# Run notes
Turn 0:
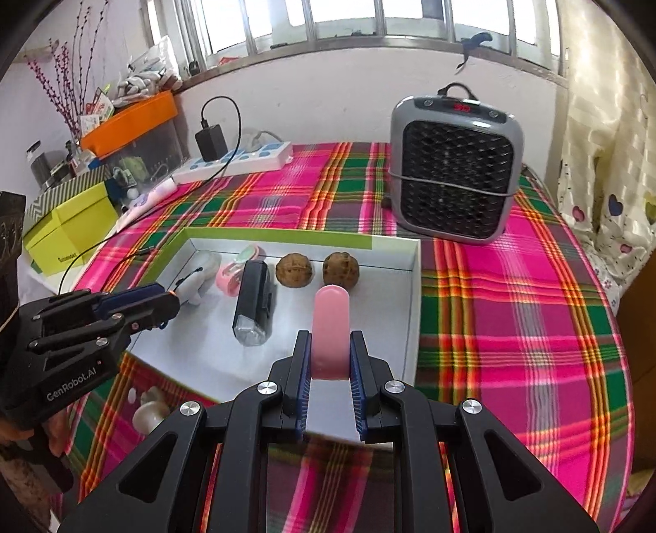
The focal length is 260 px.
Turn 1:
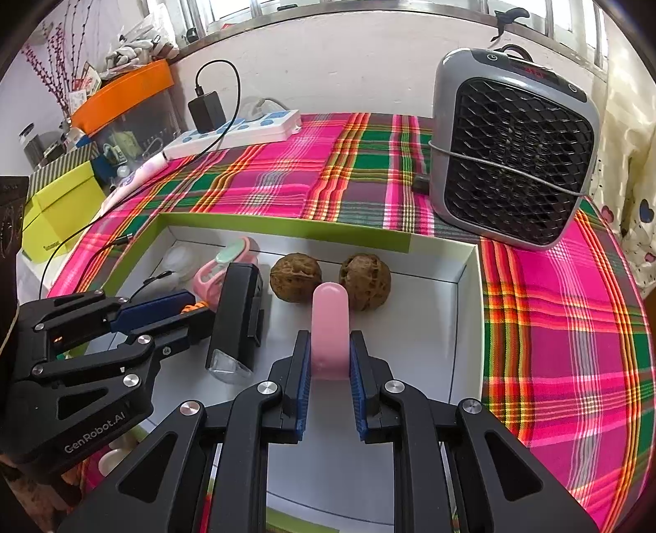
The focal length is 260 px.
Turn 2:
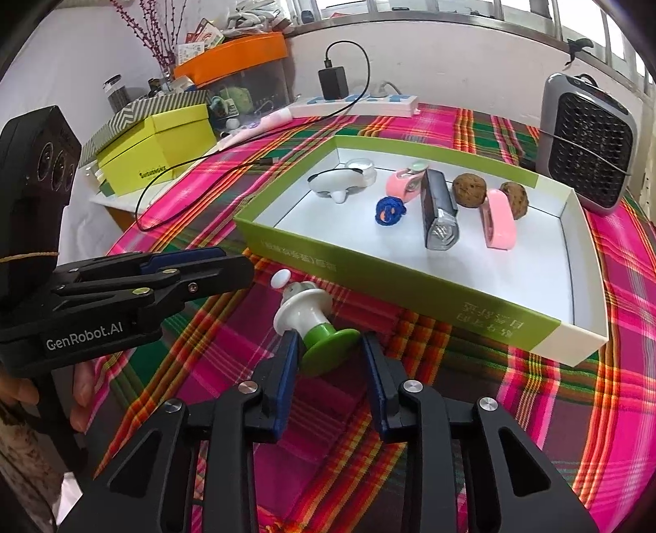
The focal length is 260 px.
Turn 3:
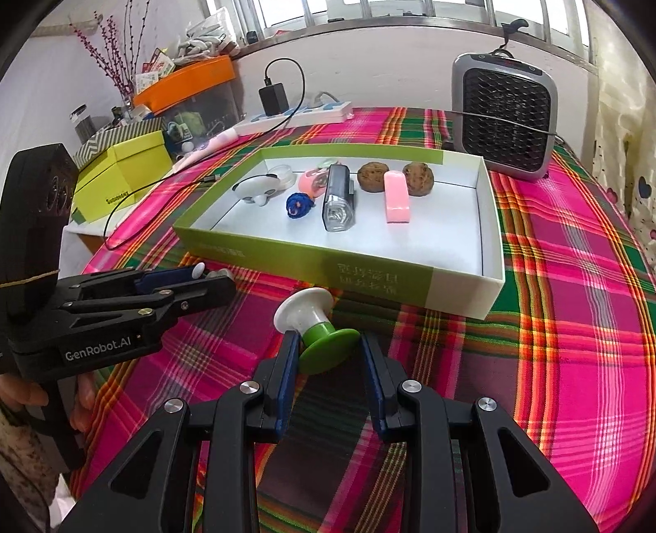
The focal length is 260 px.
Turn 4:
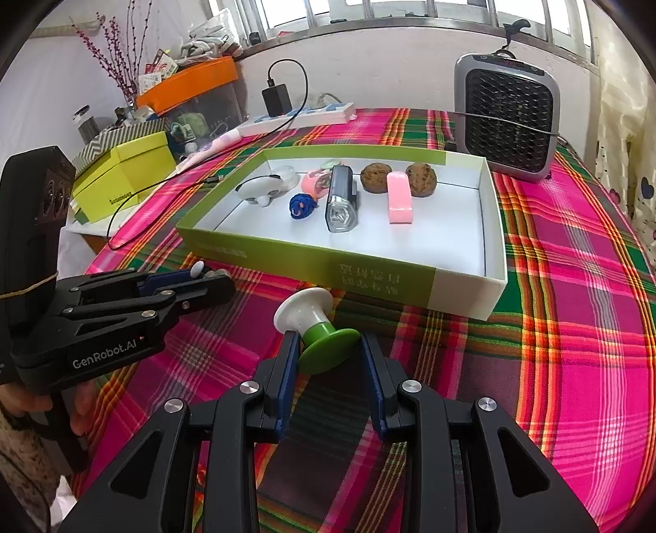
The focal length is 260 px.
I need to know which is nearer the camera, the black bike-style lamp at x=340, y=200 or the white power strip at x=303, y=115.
black bike-style lamp
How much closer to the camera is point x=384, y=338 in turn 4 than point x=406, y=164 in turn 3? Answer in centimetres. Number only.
7.4
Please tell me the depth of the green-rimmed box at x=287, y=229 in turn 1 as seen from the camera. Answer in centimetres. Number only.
15.2
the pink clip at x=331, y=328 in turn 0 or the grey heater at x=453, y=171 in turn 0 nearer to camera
pink clip
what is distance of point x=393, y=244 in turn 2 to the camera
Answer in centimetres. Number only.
17.2
